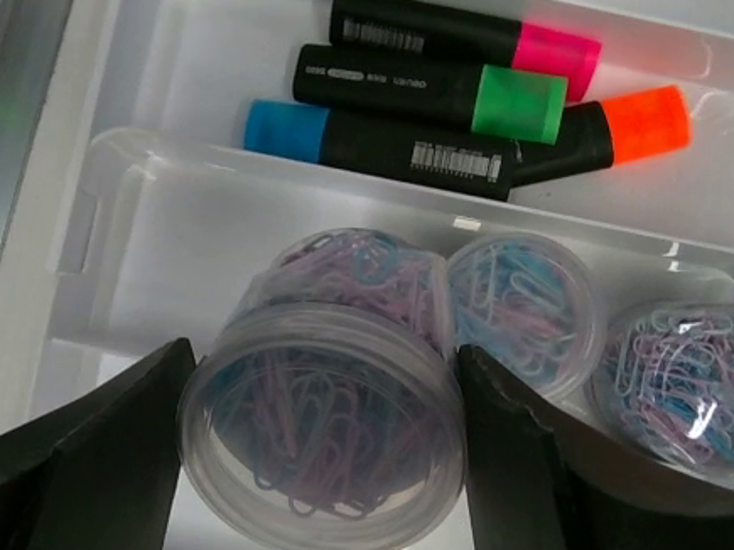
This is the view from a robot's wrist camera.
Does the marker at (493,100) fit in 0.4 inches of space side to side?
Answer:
No
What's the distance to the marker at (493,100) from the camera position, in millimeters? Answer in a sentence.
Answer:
The distance between the lens and the marker at (493,100) is 250 millimeters.
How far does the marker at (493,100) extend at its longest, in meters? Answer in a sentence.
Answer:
A ruler laid along the marker at (493,100) would read about 0.10 meters.
